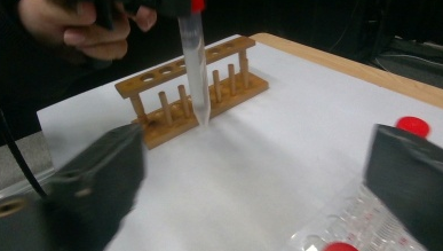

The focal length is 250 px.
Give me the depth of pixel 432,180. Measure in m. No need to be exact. 0.06 meters
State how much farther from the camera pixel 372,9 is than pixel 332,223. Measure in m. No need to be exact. 1.14 meters
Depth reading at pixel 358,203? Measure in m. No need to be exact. 0.27 meters
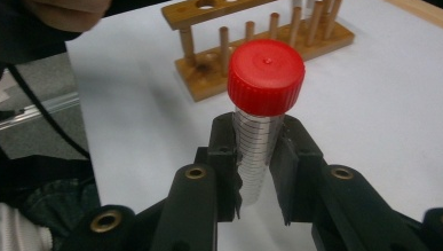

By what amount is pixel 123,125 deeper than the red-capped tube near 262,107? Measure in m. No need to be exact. 0.21 meters
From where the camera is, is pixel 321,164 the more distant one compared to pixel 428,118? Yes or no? no
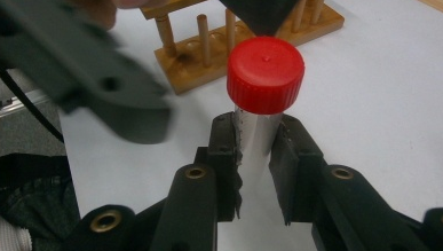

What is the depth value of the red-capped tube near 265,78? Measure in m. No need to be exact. 0.05 meters
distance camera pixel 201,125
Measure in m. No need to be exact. 0.25 meters
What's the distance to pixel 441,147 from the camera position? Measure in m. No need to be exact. 0.22 meters
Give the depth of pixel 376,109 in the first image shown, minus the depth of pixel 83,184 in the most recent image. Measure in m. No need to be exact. 0.16 meters
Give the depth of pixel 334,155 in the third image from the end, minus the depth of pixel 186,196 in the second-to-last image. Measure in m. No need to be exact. 0.26 meters
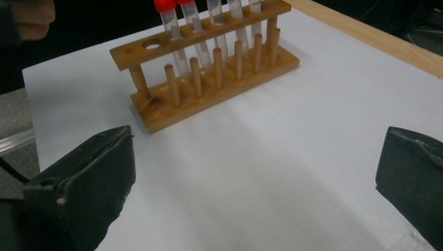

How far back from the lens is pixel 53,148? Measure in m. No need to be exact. 0.30 meters
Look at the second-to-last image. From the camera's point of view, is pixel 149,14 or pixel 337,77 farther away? pixel 337,77
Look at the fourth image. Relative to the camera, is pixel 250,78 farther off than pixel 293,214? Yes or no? yes
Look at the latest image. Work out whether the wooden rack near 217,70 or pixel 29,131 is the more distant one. pixel 29,131
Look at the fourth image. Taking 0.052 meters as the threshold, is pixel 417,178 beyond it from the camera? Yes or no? yes
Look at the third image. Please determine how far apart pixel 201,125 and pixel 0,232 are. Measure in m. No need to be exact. 0.22 meters
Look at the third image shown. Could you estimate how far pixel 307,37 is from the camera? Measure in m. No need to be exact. 0.31 meters
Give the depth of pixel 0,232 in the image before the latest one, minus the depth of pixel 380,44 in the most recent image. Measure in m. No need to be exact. -0.19 meters
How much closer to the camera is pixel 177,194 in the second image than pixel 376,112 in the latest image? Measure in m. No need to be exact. 0.24 meters
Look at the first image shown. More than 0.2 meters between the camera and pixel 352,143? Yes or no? yes
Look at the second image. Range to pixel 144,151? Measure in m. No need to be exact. 0.25 meters
